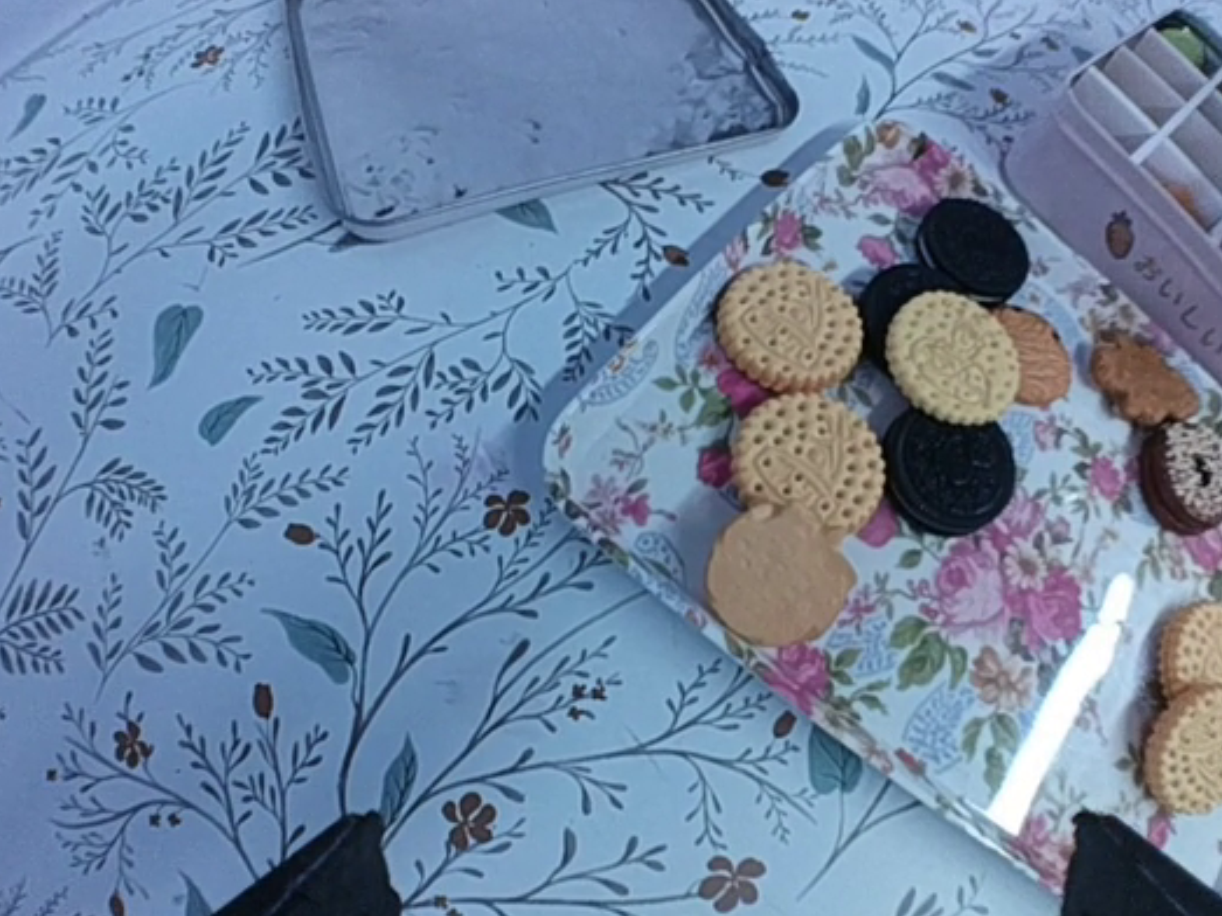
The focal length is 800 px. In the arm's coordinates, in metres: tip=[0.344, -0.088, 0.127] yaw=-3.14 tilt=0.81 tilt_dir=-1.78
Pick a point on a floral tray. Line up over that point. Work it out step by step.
Floral tray: pixel (982, 664)
Going straight down, the gripper lands at: (633, 801)
Gap right in the picture ≈ 0.110 m
Gap up in the picture ≈ 0.039 m
Picture right, in the arm's axes = (cos(yaw), sin(yaw)) = (cos(-3.14), sin(-3.14)) = (-1.000, -0.002)
Picture up, in the arm's axes = (-sin(yaw), cos(yaw)) = (0.002, -1.000)
Move = gap right × picture right + gap up × picture up = 0.110 × (-1.000, -0.002) + 0.039 × (0.002, -1.000) = (-0.110, -0.039) m
Goal = tip + move = (0.344, -0.088) + (-0.110, -0.039) = (0.234, -0.127) m
Distance to move = √((-0.110)² + (-0.039)²) = 0.117 m
Already lined up (within 0.02 m)? 0.117 ≥ 0.02, so no
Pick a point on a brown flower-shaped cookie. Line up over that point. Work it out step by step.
Brown flower-shaped cookie: pixel (1139, 382)
Going straight down, the gripper lands at: (633, 801)
Gap right in the picture ≈ 0.189 m
Gap up in the picture ≈ 0.144 m
Picture right, in the arm's axes = (cos(yaw), sin(yaw)) = (cos(-3.14), sin(-3.14)) = (-1.000, -0.002)
Picture up, in the arm's axes = (-sin(yaw), cos(yaw)) = (0.002, -1.000)
Move = gap right × picture right + gap up × picture up = 0.189 × (-1.000, -0.002) + 0.144 × (0.002, -1.000) = (-0.189, -0.144) m
Goal = tip + move = (0.344, -0.088) + (-0.189, -0.144) = (0.155, -0.232) m
Distance to move = √((-0.189)² + (-0.144)²) = 0.238 m
Already lined up (within 0.02 m)? 0.238 ≥ 0.02, so no
